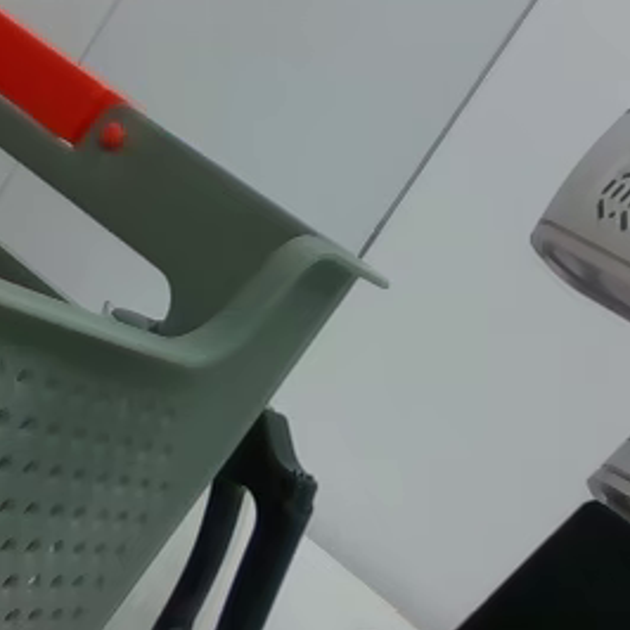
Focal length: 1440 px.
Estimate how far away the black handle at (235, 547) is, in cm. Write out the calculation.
Actual size ≈ 3.8 cm
Edges: (200, 533), (287, 570)
Apparent size = √((287 - 200)² + (570 - 533)²) = 95 px
Distance from the camera = focal length × actual size / apparent size = 1440 × 3.8 / 95 = 57.6 cm
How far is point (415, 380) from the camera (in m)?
0.964
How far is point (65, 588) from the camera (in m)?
0.354
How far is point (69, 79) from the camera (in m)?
0.473
